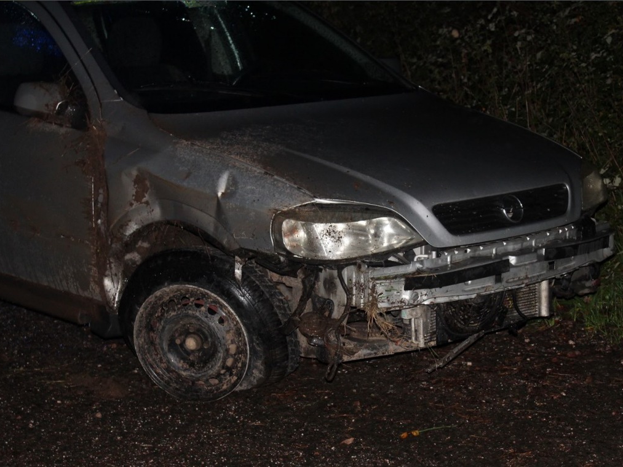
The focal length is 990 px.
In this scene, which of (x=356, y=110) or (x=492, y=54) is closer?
(x=356, y=110)

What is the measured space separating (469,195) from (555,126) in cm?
330

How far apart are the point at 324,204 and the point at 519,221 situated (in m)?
0.88

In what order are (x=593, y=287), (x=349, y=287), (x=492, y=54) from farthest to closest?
(x=492, y=54), (x=593, y=287), (x=349, y=287)

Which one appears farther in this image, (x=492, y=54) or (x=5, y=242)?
(x=492, y=54)

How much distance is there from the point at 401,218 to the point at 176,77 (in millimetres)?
1654

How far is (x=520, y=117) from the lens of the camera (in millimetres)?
7654

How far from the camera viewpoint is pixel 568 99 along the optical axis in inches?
287

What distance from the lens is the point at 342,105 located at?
16.6ft

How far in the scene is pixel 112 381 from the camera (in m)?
4.97

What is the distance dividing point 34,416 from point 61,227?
0.89 metres

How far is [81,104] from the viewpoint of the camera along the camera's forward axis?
4.67 metres

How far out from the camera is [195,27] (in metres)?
5.39

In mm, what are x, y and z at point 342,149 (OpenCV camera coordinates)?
(136, -374, 4389)

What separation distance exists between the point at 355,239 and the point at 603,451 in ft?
4.25

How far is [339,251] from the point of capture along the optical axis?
399cm

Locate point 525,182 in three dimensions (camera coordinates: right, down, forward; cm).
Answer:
(95, -23, 438)

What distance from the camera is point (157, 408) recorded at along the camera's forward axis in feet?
15.0

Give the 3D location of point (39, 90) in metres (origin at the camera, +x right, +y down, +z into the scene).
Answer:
(-1.26, -0.66, 4.62)

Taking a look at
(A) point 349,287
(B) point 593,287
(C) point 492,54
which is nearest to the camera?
(A) point 349,287

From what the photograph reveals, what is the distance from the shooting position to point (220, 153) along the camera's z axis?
430 centimetres

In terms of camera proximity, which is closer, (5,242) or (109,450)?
(109,450)

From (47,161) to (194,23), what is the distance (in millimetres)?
1211
